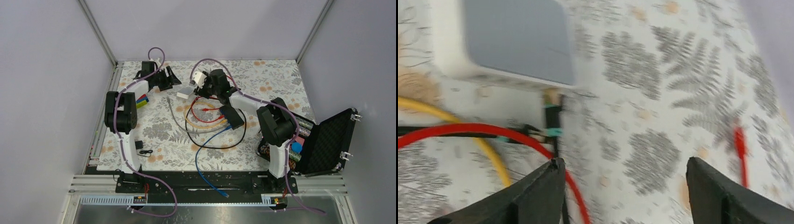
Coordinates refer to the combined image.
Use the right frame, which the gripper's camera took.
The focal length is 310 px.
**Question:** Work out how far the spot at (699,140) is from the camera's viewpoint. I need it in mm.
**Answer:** Measured from the camera, the spot at (699,140) is 313 millimetres away.

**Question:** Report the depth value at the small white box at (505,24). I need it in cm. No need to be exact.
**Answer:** Looking through the camera, the small white box at (505,24) is about 19 centimetres away.

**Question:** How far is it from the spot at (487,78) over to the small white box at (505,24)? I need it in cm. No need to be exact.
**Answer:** The spot at (487,78) and the small white box at (505,24) sit about 3 centimetres from each other.

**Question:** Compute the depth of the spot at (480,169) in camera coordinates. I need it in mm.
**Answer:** Measured from the camera, the spot at (480,169) is 228 millimetres away.

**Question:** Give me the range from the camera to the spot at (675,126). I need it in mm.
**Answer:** The distance from the camera to the spot at (675,126) is 304 millimetres.

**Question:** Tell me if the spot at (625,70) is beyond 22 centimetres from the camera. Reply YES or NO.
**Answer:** YES

